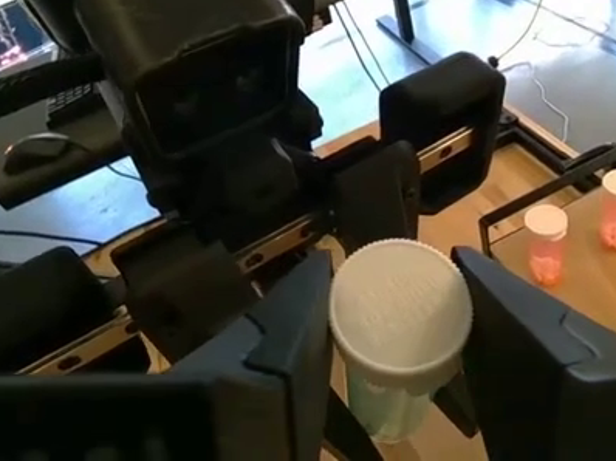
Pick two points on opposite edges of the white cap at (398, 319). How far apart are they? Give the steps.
Actual size ≈ 2.6 cm
Opposite edges: (383, 385), (416, 242)
Apparent size = sqrt((416 - 383)^2 + (385 - 242)^2) = 147 px
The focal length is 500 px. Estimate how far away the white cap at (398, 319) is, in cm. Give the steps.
Distance = focal length * actual size / apparent size = 500 * 2.6 / 147 = 8.8 cm
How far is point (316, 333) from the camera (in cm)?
7.6
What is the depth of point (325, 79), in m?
2.654
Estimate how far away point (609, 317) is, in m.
0.332
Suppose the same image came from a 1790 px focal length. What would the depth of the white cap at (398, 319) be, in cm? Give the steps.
Distance = focal length * actual size / apparent size = 1790 * 2.6 / 147 = 31.7 cm
